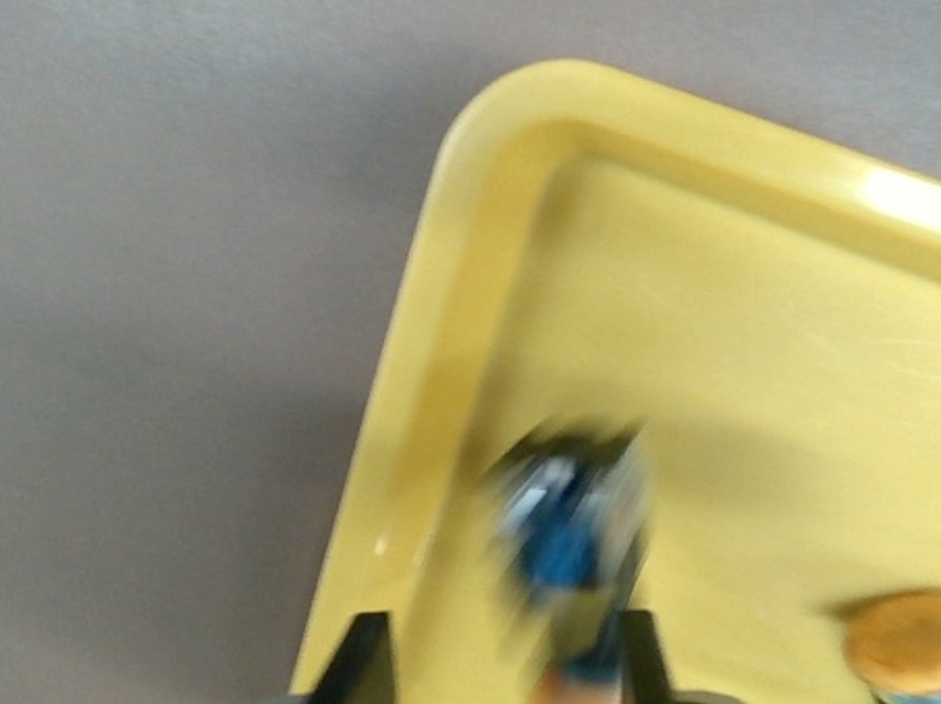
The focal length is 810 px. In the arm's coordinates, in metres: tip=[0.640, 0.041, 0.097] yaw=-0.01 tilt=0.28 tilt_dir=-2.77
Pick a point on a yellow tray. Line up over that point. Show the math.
Yellow tray: pixel (898, 381)
Where the gripper would land: (555, 555)
Error right in the image ≈ 0.087 m
Error up in the image ≈ 0.037 m
Image right, in the arm's axes = (cos(yaw), sin(yaw)) = (cos(-0.01), sin(-0.01)) = (1.000, -0.010)
Image up, in the arm's axes = (-sin(yaw), cos(yaw)) = (0.010, 1.000)
Move = error right × image right + error up × image up = 0.087 × (1.000, -0.010) + 0.037 × (0.010, 1.000) = (0.087, 0.036) m
New position = tip + move = (0.640, 0.041) + (0.087, 0.036) = (0.727, 0.077) m
Length of the move = √(0.087² + 0.036²) = 0.094 m
Lined up to begin with (within 0.02 m)? 0.094 ≥ 0.02, so no
